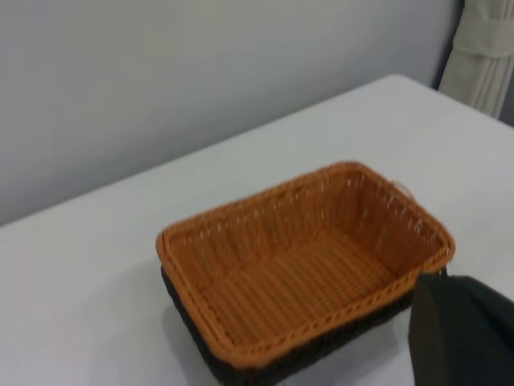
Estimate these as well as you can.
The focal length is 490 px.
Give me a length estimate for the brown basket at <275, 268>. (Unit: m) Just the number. 0.301
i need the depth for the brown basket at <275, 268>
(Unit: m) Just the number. 0.660
